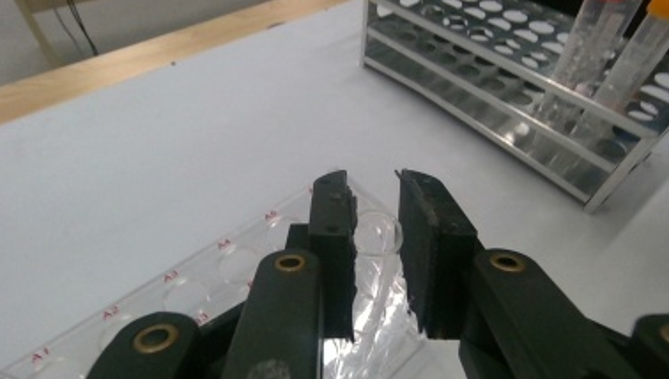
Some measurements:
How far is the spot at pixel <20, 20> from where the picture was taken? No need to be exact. Roughly 75 inches
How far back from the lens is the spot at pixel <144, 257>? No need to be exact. Roughly 9 inches
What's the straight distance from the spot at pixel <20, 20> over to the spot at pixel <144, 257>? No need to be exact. Roughly 94 inches
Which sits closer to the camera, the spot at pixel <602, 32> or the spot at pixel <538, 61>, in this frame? The spot at pixel <602, 32>
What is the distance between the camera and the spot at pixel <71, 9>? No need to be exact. Roughly 49 inches
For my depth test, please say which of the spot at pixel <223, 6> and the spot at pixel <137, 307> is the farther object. The spot at pixel <223, 6>
